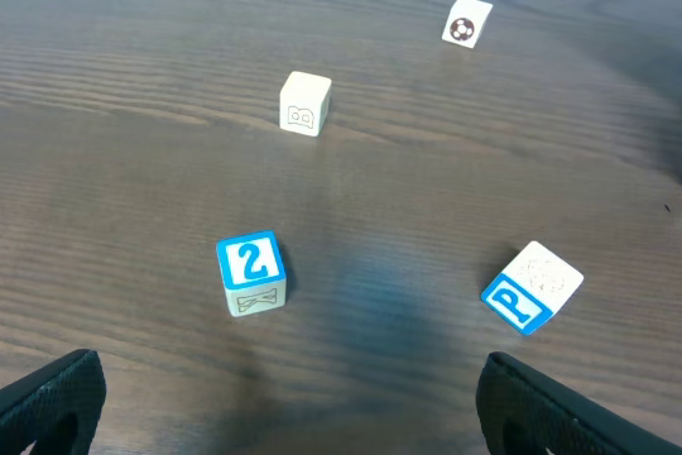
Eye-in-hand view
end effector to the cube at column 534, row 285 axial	9.6cm
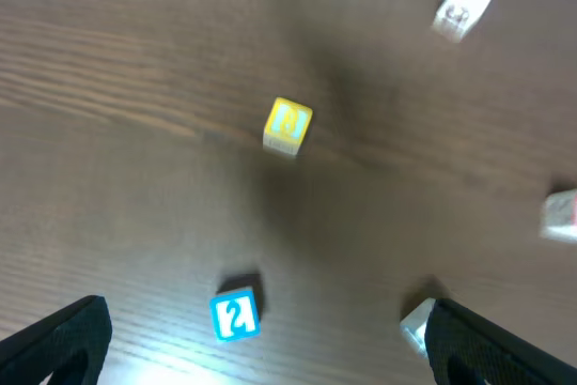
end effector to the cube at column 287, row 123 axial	18.8cm
